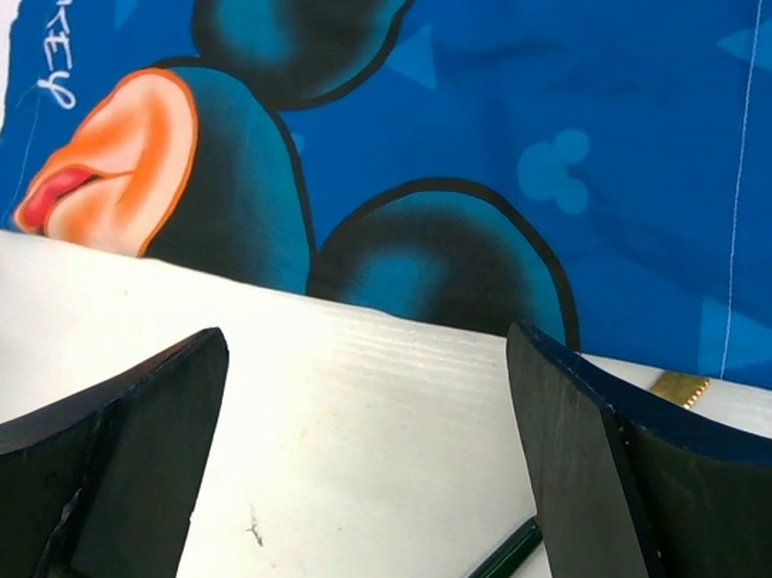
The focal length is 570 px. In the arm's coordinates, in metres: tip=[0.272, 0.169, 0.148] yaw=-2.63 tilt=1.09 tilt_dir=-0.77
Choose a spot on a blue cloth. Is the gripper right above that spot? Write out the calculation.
Blue cloth: at (556, 64)
Spot straight below the gripper: (507, 339)
Offset right in the picture ≈ 0.031 m
Offset up in the picture ≈ 0.121 m
Picture right, in the arm's axes = (cos(yaw), sin(yaw)) = (cos(-2.63), sin(-2.63)) = (-0.872, -0.490)
Picture up, in the arm's axes = (-sin(yaw), cos(yaw)) = (0.490, -0.872)
Move = offset right × picture right + offset up × picture up = 0.031 × (-0.872, -0.490) + 0.121 × (0.490, -0.872) = (0.032, -0.121) m
Target = tip + move = (0.272, 0.169) + (0.032, -0.121) = (0.304, 0.048) m
Distance to move = √(0.032² + (-0.121)²) = 0.125 m
Lined up (within 0.02 m)? 0.125 ≥ 0.02, so no
